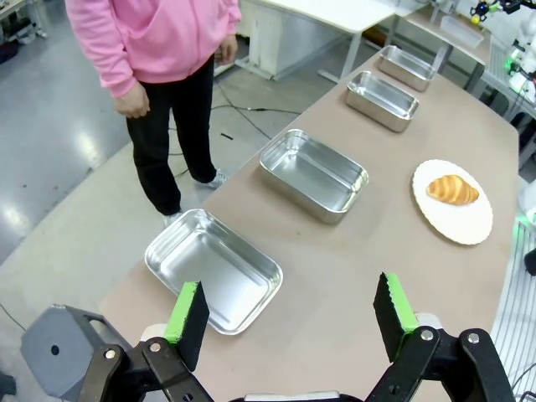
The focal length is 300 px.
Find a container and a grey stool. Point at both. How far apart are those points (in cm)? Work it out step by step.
Container: at (319, 179), depth ≈ 59.2 cm
Grey stool: at (60, 342), depth ≈ 73.2 cm
Difference across the image ≈ 90.0 cm
Depth difference = 73.2 - 59.2 = 14.0 cm
Straight-line distance = √(difference across the image² + depth difference²) = √(90.0² + 14.0²) = 91.1 cm
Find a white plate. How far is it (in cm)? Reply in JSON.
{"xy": [466, 224], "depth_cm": 56.0}
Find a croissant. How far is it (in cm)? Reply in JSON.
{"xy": [449, 188], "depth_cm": 56.8}
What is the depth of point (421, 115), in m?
0.762
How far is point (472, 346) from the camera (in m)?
0.077
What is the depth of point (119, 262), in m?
1.390
